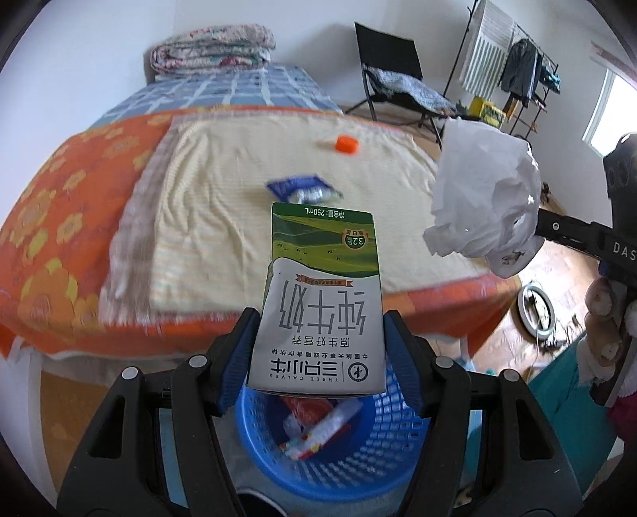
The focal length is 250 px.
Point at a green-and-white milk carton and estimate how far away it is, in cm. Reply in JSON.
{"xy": [321, 294], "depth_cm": 11.4}
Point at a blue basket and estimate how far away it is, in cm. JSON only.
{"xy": [382, 449], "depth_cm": 27.1}
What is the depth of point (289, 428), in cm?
36.8
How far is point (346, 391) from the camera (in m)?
0.090
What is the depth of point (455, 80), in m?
1.416
